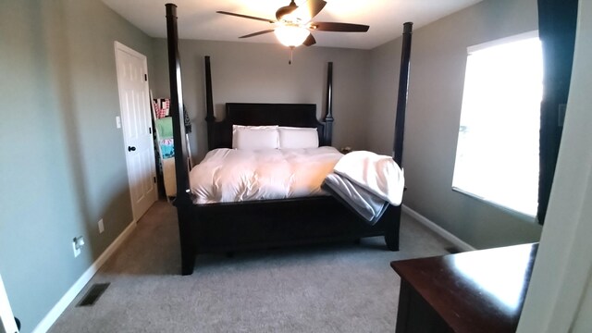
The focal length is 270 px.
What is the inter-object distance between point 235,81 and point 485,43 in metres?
3.19

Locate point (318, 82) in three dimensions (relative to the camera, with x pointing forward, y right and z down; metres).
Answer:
(4.45, 0.37, -1.38)

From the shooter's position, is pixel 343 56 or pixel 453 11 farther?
pixel 343 56

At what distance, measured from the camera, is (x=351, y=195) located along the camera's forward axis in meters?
2.26

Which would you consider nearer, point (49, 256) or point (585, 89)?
point (585, 89)

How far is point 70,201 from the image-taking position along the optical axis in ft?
6.51

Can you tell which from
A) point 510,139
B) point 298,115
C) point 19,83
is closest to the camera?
point 19,83

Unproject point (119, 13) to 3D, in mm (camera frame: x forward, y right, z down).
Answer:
(2807, -1836, -1595)

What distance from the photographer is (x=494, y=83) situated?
2.37 meters

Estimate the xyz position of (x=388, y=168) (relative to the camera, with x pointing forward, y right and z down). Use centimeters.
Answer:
(234, 81, 2)

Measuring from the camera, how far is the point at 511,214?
220cm

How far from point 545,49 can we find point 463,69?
2246 mm

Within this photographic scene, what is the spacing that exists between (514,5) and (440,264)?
7.55 feet

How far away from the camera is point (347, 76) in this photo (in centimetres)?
452

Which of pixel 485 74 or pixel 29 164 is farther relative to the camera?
pixel 485 74

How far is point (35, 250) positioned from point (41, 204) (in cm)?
27

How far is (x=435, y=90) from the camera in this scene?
299 centimetres

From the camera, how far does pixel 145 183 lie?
11.5 ft

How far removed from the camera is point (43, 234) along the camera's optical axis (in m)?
1.71

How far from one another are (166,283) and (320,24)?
2.47 metres

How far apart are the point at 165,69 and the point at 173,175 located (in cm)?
156

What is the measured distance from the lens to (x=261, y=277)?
2.20 meters

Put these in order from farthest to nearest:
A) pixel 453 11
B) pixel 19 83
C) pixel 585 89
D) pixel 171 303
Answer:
pixel 453 11
pixel 171 303
pixel 19 83
pixel 585 89
